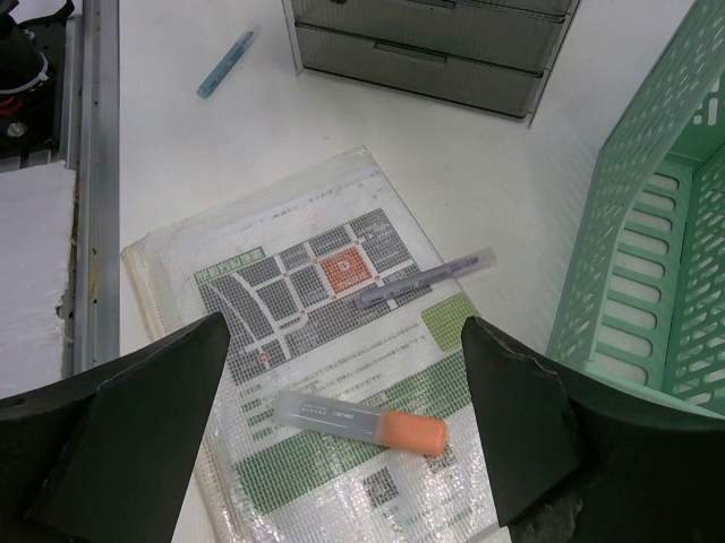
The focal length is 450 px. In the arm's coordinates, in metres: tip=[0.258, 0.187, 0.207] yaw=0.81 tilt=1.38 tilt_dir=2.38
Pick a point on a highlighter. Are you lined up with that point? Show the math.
Highlighter: at (356, 421)
Where the gripper would land if it went straight down: (354, 421)
Error right in the image: about 0.001 m
Error up in the image: about 0.000 m
Image right, in the arm's axes = (cos(yaw), sin(yaw)) = (cos(0.81), sin(0.81)) = (0.689, 0.724)
Image up, in the arm's axes = (-sin(yaw), cos(yaw)) = (-0.724, 0.689)
Move = error right * image right + error up * image up = 0.001 * (0.689, 0.724) + 0.000 * (-0.724, 0.689) = (0.001, 0.001) m
New position = tip + move = (0.258, 0.187) + (0.001, 0.001) = (0.259, 0.188) m
Length of the move = sqrt(0.001^2 + 0.001^2) = 0.001 m
Lined up (within 0.02 m)? 0.001 < 0.02, so yes
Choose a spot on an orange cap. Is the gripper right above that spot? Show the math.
Orange cap: at (401, 430)
Where the gripper would land if it went straight down: (354, 421)
Error right in the image: about 0.031 m
Error up in the image: about -0.006 m
Image right, in the arm's axes = (cos(yaw), sin(yaw)) = (cos(0.81), sin(0.81)) = (0.689, 0.724)
Image up, in the arm's axes = (-sin(yaw), cos(yaw)) = (-0.724, 0.689)
Move = error right * image right + error up * image up = 0.031 * (0.689, 0.724) + (-0.006) * (-0.724, 0.689) = (0.026, 0.018) m
New position = tip + move = (0.258, 0.187) + (0.026, 0.018) = (0.284, 0.205) m
Length of the move = sqrt(0.026^2 + 0.018^2) = 0.032 m
Lined up (within 0.02 m)? 0.032 >= 0.02, so no
